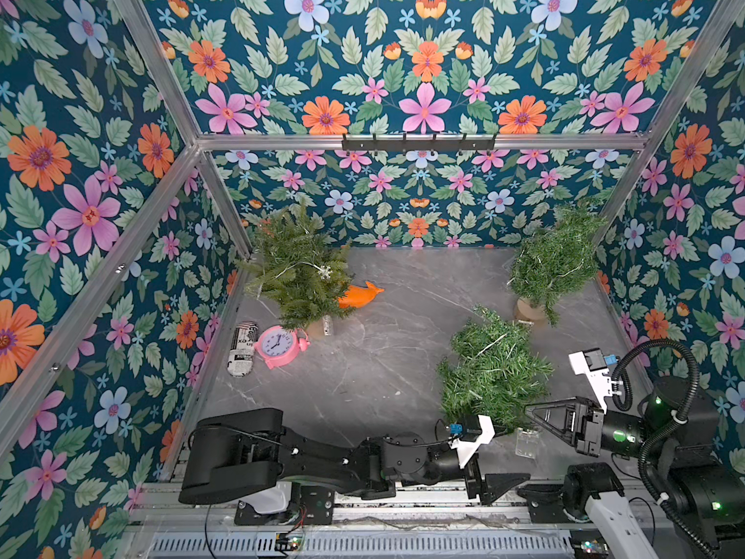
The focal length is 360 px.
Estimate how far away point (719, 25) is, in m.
0.73
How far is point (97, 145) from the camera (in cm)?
67.3
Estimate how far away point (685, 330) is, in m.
0.87
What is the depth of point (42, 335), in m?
0.57
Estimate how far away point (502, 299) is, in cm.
108.2
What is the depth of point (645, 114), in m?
0.91
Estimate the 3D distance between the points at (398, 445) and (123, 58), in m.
0.92
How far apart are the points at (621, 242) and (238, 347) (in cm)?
115.8
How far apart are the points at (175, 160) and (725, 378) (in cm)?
135.4
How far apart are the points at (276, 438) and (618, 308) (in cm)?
107.7
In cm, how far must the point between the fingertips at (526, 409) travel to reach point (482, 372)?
9.0
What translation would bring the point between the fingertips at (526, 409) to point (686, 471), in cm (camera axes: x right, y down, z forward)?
15.2, 3.2, -12.3
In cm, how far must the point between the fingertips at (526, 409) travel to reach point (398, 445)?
20.7
